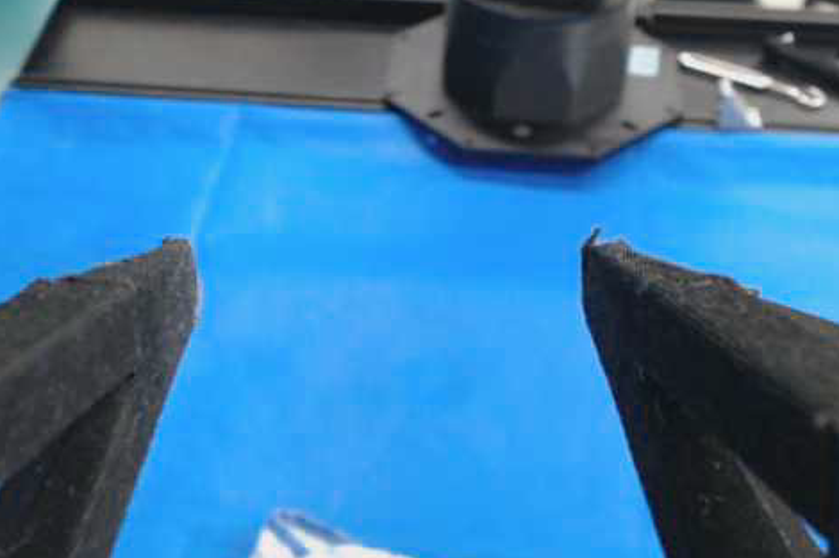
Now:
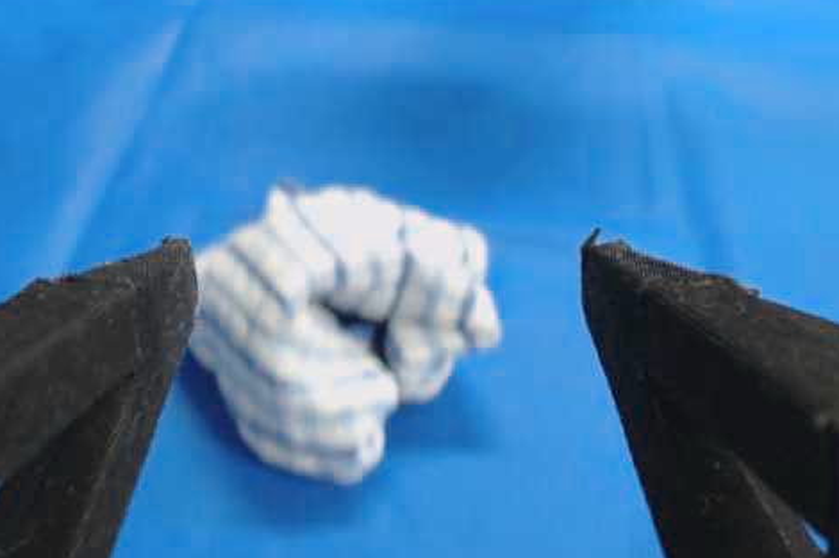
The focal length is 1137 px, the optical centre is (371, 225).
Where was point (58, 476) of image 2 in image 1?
on the gripper
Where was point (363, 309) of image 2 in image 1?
out of view
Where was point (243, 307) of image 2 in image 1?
out of view
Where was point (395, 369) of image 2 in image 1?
out of view
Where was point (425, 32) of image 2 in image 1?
[422, 293]
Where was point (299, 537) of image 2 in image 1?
out of view
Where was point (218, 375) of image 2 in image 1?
out of view
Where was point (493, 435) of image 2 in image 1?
out of view
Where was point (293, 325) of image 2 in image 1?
out of view
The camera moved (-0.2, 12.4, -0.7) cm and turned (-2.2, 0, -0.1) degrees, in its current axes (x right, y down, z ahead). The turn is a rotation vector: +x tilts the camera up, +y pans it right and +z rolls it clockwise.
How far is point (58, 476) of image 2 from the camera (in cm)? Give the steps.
Same point in image 1: it moves with the camera, so can't triangulate
Depth by eye ≈ 13.5 cm
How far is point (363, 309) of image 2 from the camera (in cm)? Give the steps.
Same point in image 1: out of view, so can't triangulate
Depth by eye ≈ 42.5 cm
